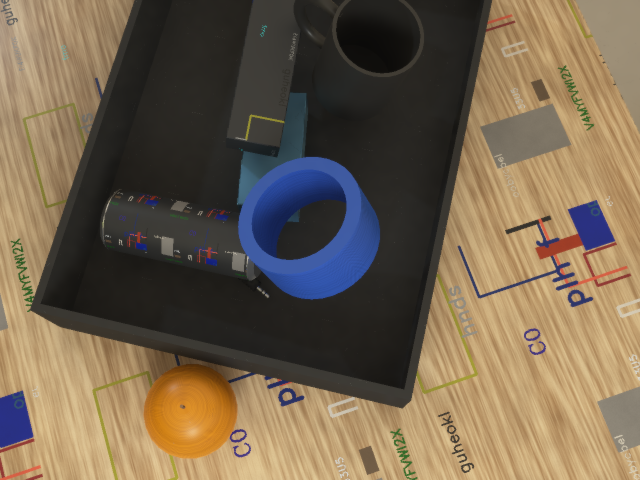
**Is the spot at pixel (x=427, y=152) located more distant from the camera compared to the spot at pixel (x=196, y=434)? Write 1 for yes and 0 for no.**
1

**I need to know: is the spot at pixel (x=236, y=30) nearer the camera than the spot at pixel (x=63, y=232) is? Write 1 for yes and 0 for no.**
0

**how far away is the can at (x=175, y=233) from the camera in this shot
I need it in cm. Number only.**
66.6

